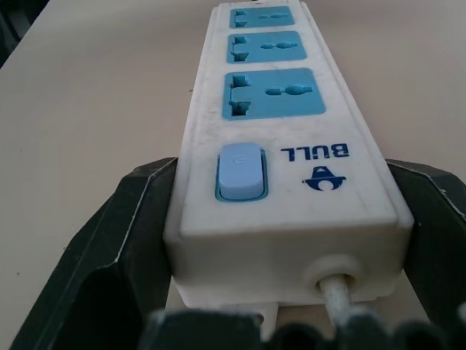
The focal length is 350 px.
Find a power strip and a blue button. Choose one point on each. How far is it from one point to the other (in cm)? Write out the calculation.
Power strip: at (287, 198), depth ≈ 7.9 cm
Blue button: at (241, 180), depth ≈ 8.0 cm
Gap in the image plane ≈ 1.1 cm
Depth gap = 8.0 - 7.9 = 0.1 cm
Total distance = √(gap in the image plane² + depth gap²) = √(1.1² + 0.1²) = 1.1 cm
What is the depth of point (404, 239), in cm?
7.4
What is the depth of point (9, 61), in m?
0.248
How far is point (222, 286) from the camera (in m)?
0.082
